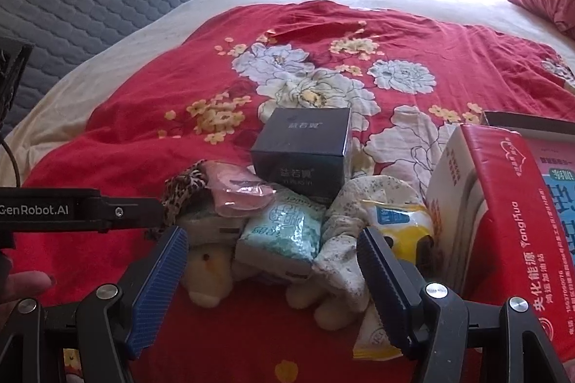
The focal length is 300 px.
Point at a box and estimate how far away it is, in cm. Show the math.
Pixel: (300, 148)
Opposite edges: (251, 155), (349, 156)
Size in pixels = sqrt((349 - 251)^2 + (156 - 155)^2) = 98 px
Actual size ≈ 7.6 cm
Depth = focal length * actual size / size in pixels = 300 * 7.6 / 98 = 23.3 cm
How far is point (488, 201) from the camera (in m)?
0.139
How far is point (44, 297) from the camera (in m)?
0.192
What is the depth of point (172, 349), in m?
0.172
